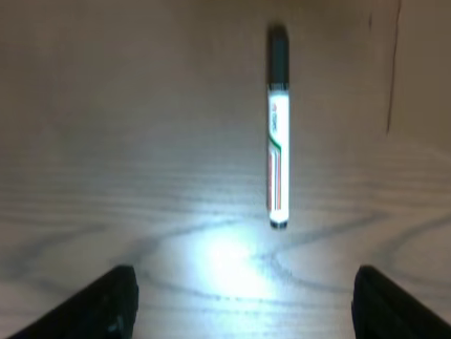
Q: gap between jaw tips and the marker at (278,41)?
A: It measures 175 millimeters.
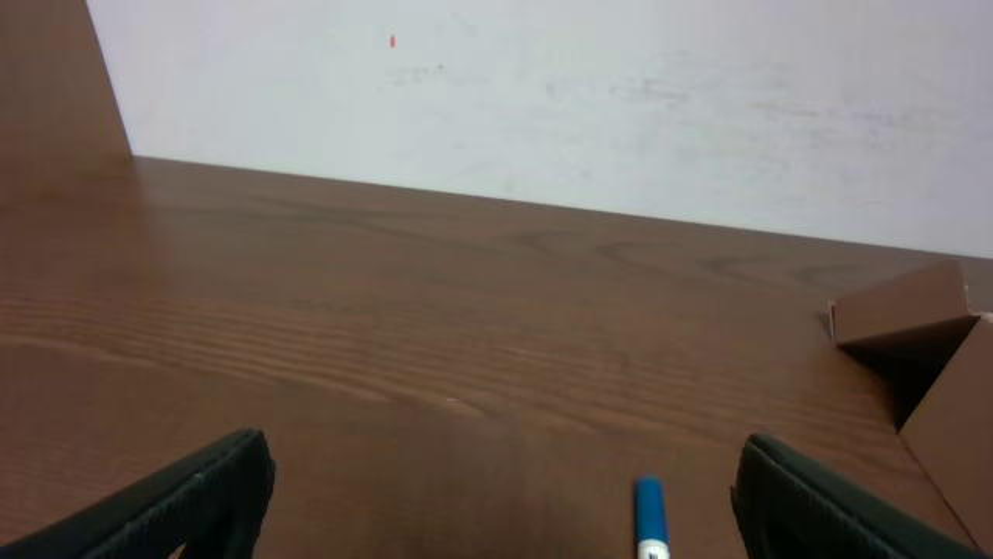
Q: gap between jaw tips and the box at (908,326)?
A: It measures 366 millimeters.
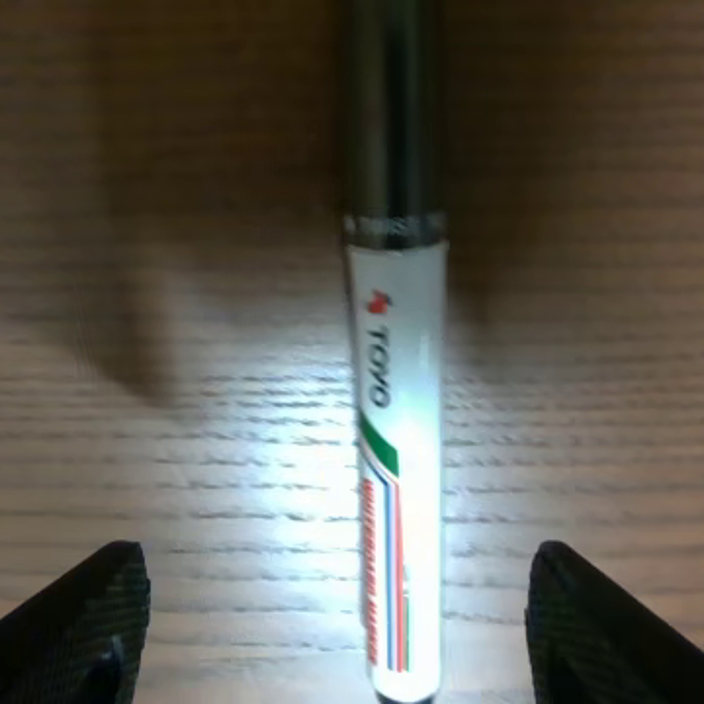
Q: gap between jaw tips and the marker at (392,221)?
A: It measures 54 millimeters.
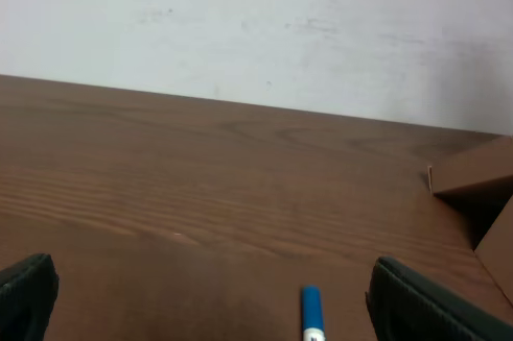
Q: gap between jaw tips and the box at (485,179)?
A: It measures 369 millimeters.
